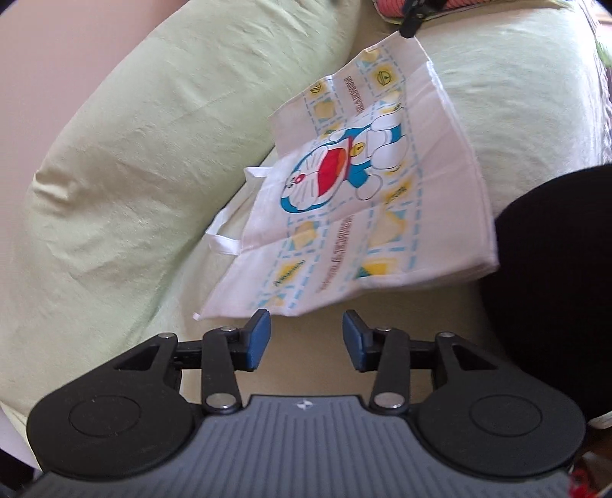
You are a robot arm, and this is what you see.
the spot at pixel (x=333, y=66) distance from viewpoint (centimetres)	58.8
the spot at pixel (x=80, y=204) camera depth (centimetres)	46.8
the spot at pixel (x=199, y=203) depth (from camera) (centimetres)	58.4
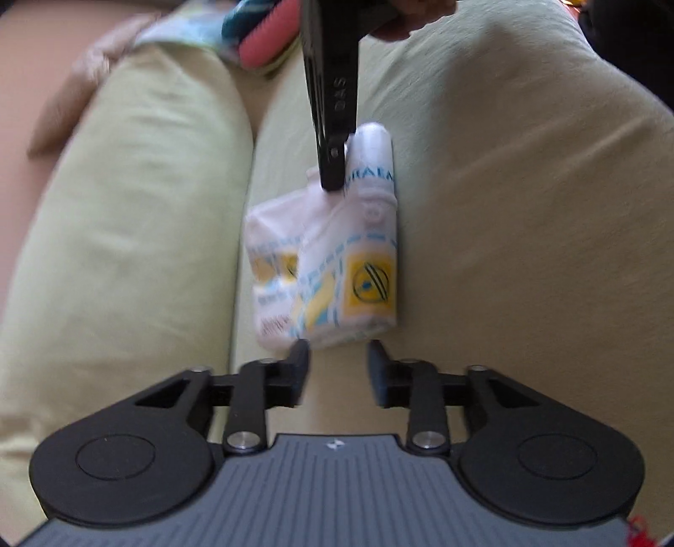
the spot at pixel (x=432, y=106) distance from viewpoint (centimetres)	19.3
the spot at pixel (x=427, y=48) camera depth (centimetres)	20.5
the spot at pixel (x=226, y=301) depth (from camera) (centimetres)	52.7
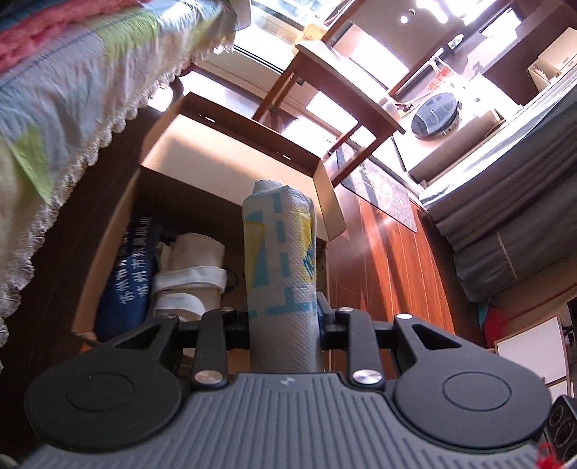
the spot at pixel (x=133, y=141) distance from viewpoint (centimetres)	63.8
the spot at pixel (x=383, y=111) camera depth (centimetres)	65.6
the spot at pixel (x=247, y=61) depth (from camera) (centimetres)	107.0
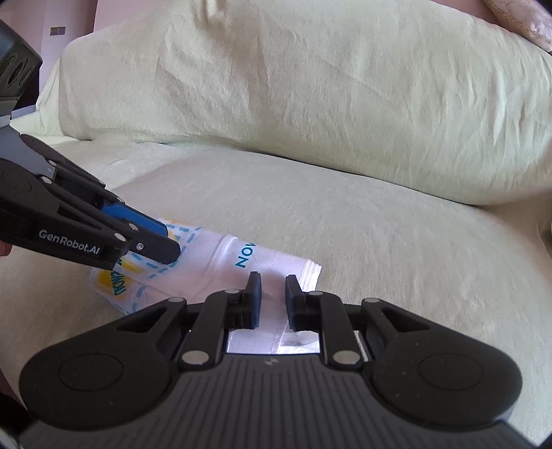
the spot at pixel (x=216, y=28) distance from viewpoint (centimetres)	46.0
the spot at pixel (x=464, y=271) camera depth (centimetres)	25.8
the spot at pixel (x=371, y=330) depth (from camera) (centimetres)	7.2
